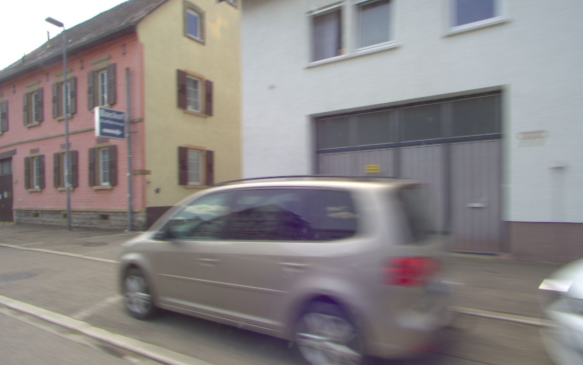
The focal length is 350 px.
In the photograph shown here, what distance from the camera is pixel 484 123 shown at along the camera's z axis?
7.42 meters

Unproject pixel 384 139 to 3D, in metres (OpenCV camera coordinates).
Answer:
(2.25, -1.00, 8.53)

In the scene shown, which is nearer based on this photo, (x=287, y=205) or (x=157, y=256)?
(x=287, y=205)

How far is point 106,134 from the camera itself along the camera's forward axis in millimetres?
12581

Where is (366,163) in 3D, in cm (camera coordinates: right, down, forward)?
(187, -45, 879)

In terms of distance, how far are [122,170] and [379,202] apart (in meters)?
13.3

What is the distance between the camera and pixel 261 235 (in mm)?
3653

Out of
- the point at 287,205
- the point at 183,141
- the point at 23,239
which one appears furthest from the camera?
the point at 183,141

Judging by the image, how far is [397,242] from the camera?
2574 mm

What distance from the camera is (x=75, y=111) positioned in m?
15.5

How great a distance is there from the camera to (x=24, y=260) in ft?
27.6

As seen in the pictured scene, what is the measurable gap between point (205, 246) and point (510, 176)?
20.3ft

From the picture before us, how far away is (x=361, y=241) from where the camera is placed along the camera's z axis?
276cm

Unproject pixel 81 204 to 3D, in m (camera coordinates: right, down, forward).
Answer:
(-9.15, 0.95, 15.27)

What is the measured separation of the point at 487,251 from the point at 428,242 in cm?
558

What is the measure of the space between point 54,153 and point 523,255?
61.3ft

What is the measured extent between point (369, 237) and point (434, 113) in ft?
20.5

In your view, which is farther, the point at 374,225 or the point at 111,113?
the point at 111,113

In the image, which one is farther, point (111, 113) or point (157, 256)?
point (111, 113)

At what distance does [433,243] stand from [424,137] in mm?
5745

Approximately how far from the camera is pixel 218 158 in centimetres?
1650

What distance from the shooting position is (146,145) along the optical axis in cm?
1336

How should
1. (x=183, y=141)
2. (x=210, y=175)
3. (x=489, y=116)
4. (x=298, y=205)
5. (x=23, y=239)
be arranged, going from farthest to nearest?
(x=210, y=175)
(x=183, y=141)
(x=23, y=239)
(x=489, y=116)
(x=298, y=205)
